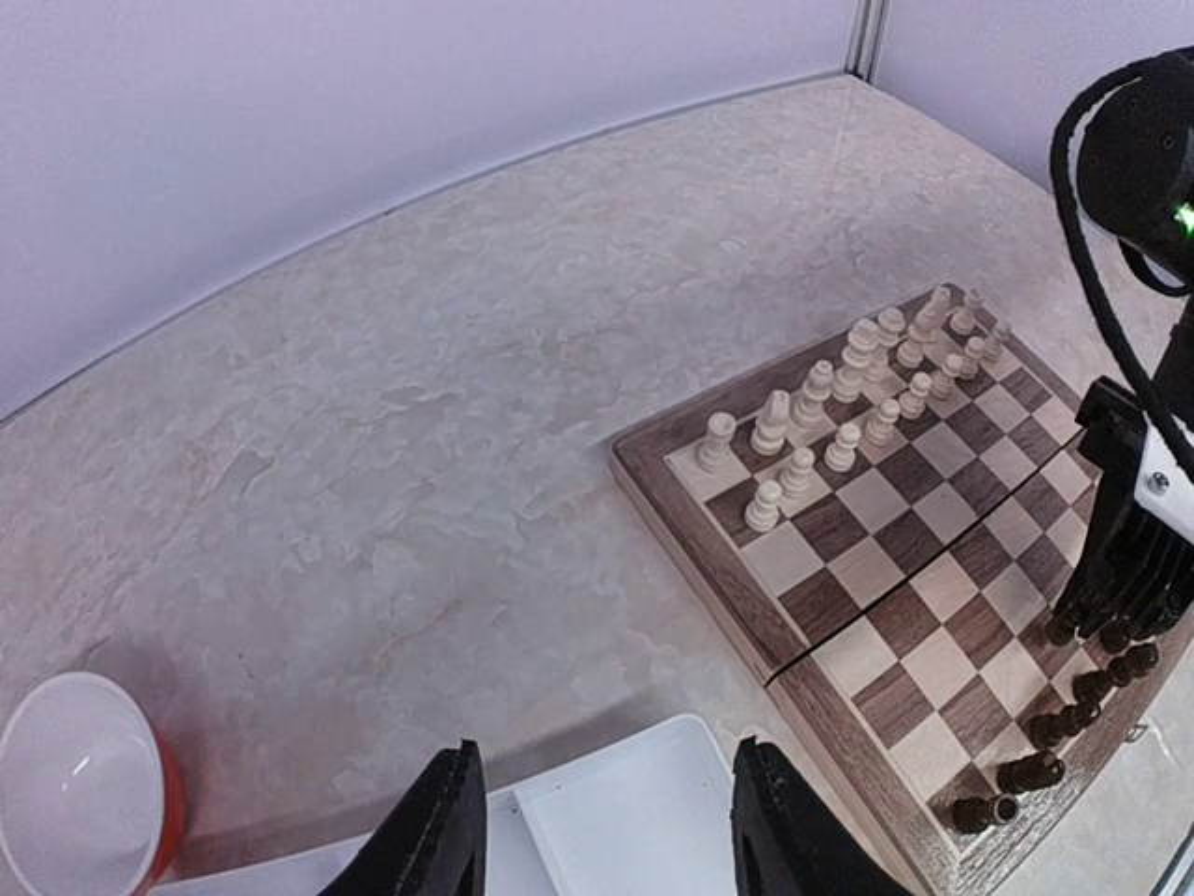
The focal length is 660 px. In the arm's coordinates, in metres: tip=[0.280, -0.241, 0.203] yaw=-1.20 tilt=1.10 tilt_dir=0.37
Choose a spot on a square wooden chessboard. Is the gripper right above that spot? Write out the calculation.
Square wooden chessboard: pixel (888, 611)
Spot straight below the gripper: (611, 839)
Gap right in the image ≈ 0.132 m
Gap up in the image ≈ 0.091 m
Image right, in the arm's axes = (cos(yaw), sin(yaw)) = (cos(-1.20), sin(-1.20)) = (0.362, -0.932)
Image up, in the arm's axes = (-sin(yaw), cos(yaw)) = (0.932, 0.362)
Move = gap right × image right + gap up × image up = 0.132 × (0.362, -0.932) + 0.091 × (0.932, 0.362) = (0.133, -0.090) m
Target = tip + move = (0.280, -0.241) + (0.133, -0.090) = (0.413, -0.331) m
Length of the move = √(0.133² + (-0.090)²) = 0.161 m
Lined up (within 0.02 m)? 0.161 ≥ 0.02, so no
